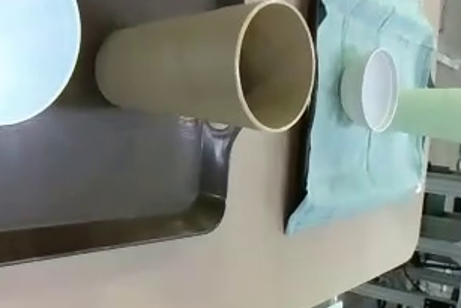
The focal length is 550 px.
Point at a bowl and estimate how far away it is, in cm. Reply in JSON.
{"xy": [0, 14], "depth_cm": 29.7}
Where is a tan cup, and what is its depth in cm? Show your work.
Position in the image: (158, 63)
Edges: (205, 14), (205, 119)
Apparent span = 119 - 14 = 105 px
Real span ~ 6.9 cm
Depth = focal length * real span / apparent span = 550 * 6.9 / 105 = 36.1 cm
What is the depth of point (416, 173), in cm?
96.1
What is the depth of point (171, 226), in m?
0.494
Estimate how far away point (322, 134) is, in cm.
69.8
